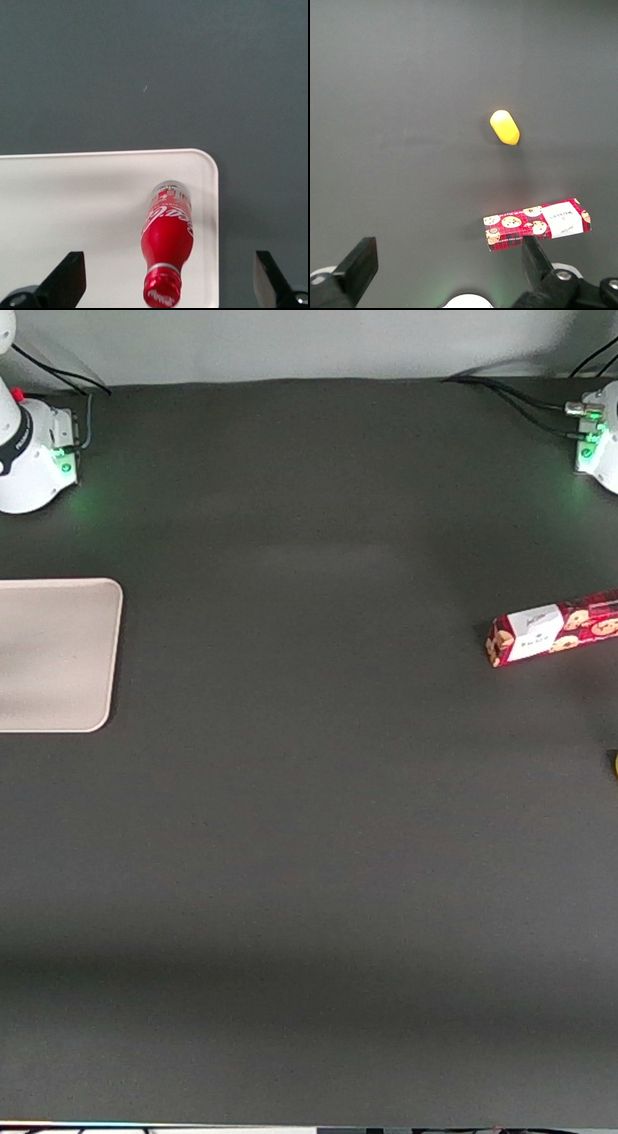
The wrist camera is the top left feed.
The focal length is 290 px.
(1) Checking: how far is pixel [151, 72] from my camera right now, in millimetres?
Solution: Approx. 334 millimetres.
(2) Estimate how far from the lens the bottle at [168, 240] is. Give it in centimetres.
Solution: Approx. 23.7 centimetres.
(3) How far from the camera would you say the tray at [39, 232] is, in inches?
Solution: Approx. 15.2 inches.
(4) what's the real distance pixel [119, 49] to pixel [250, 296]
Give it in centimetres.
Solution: Approx. 36.7 centimetres.
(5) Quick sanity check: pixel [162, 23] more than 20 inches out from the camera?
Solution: No.
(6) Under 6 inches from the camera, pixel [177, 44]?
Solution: No.
